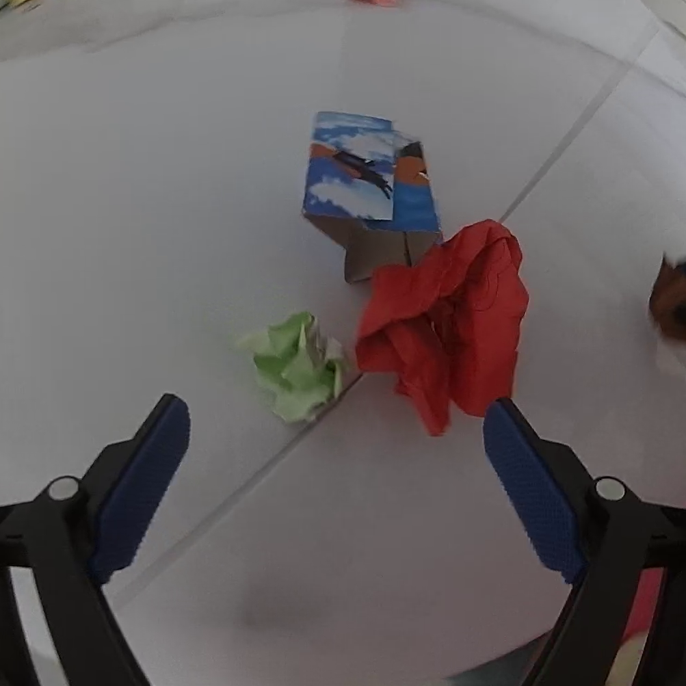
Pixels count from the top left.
Operator: Tracing a straight line with your finger from the crumpled green paper ball toward the brown wrapper at 670,304, do you move right or left?
Robot: Right
Operator: After rotating the image 180 degrees, does the crumpled green paper ball appear to the left of the brown wrapper at 670,304?
Robot: No
Operator: If the robot was trying to centre the crumpled red wrapper at 446,320, did its aim overshoot to the left?
Robot: Yes
